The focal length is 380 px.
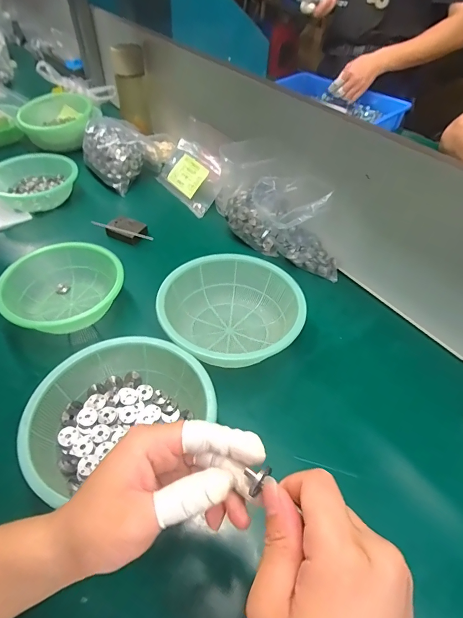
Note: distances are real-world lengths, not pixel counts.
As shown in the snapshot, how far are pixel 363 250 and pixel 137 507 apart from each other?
48.9cm

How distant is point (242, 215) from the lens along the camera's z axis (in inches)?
24.88

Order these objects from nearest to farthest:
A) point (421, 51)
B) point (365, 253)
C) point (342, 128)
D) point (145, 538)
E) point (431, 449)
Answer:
point (145, 538) → point (431, 449) → point (342, 128) → point (365, 253) → point (421, 51)

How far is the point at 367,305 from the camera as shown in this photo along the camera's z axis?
0.578 metres

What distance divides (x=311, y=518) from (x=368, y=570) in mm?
33

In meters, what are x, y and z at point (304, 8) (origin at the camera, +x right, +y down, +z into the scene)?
(0.184, -0.760, 0.948)

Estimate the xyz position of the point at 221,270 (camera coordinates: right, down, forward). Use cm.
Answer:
(-1.4, -5.7, 55.9)

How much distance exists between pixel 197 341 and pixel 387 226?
32.1cm

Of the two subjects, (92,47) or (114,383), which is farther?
(92,47)

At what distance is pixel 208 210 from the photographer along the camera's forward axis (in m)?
0.727

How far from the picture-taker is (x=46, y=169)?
0.782 metres

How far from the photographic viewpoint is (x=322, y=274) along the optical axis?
61.3 centimetres

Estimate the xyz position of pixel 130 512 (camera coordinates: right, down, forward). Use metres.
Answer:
(-0.059, 0.118, 0.219)

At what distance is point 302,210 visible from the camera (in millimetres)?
516

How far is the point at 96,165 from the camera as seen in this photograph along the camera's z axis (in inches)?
30.31

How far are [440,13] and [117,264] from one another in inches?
44.40

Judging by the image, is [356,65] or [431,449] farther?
[356,65]

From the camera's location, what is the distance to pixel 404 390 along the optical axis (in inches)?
18.41

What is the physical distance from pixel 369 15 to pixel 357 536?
1272 millimetres

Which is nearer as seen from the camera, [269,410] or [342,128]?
[269,410]

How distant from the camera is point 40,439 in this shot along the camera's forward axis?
378 mm

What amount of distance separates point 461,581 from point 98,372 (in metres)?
0.415

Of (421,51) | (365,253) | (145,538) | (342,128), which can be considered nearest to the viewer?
(145,538)
